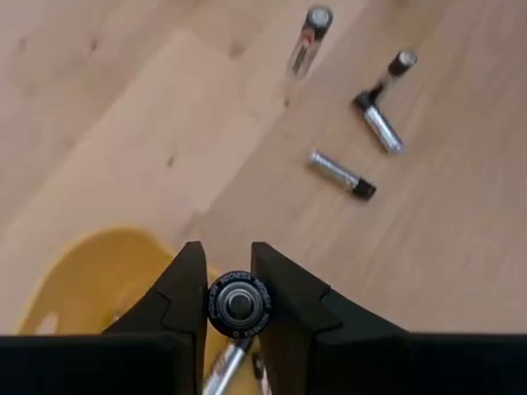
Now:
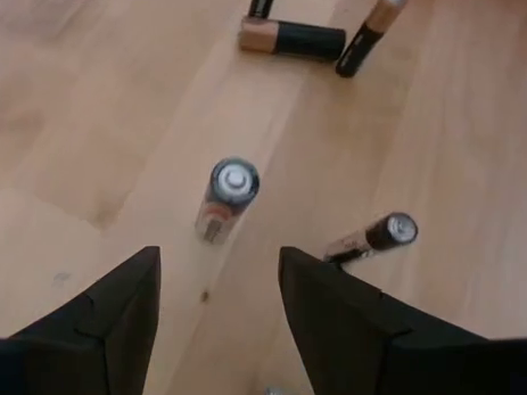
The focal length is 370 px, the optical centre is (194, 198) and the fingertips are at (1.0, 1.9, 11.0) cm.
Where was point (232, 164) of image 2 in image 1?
[320, 7]
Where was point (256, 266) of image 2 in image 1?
[321, 92]
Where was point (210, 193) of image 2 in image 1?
[305, 23]
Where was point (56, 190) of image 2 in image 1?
[208, 34]
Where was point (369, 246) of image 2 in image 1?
[389, 74]
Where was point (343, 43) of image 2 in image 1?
out of view
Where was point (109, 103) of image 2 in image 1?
out of view
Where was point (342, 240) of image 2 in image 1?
[375, 81]
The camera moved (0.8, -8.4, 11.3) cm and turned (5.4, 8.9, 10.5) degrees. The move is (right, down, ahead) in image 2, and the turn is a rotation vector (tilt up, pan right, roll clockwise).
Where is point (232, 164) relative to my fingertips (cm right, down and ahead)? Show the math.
Same point in image 1: (320, 7)
Lens distortion: small
With the camera's turn undone = (320, 7) rotated by (-5.4, -8.9, -10.5) degrees = (224, 41)
Disparity in y = 41 − 164 = -123 px
Pixels from centre = 41 − 198 = -157 px
Depth = (focal length × move down − pixels from centre × move ahead) / disparity = (370 × (-8.4) − (-157) × 11.3) / (-123) = (-3108 − (-1774.1)) / (-123) = -1333.9 / (-123) = 10.8 cm
Right of the camera = (x − centre x) × depth / focal length = (232 − 194) × 10.8 / 370 = 1.1 cm
Down from the camera = (y − centre y) × depth / focal length = (164 − 198) × 10.8 / 370 = -1.0 cm
From the fingertips = (right, down, depth) − fingertips = (1.1, -1.0, 10.8) − (1.0, 1.9, 11.0) = (0.1, -2.9, -0.2) cm
Would closing now pinch that exact spot? no
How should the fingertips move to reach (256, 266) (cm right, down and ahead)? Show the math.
Same point in image 1: (321, 92)
Lens distortion: small
With the camera's turn undone = (321, 92) rotated by (-5.4, -8.9, -10.5) degrees = (241, 117)
Disparity in y = 117 − 266 = -149 px
Pixels from centre = 117 − 198 = -81 px
Depth = (focal length × move down − pixels from centre × move ahead) / disparity = (370 × (-8.4) − (-81) × 11.3) / (-149) = (-3108 − (-915.3)) / (-149) = -2192.7 / (-149) = 14.7 cm
Right of the camera = (x − centre x) × depth / focal length = (256 − 194) × 14.7 / 370 = 2.5 cm
Down from the camera = (y − centre y) × depth / focal length = (266 − 198) × 14.7 / 370 = 2.7 cm
From the fingertips = (right, down, depth) − fingertips = (2.5, 2.7, 14.7) − (1.0, 1.9, 11.0) = (1.5, 0.8, 3.7) cm
Would closing now pinch that exact spot? no
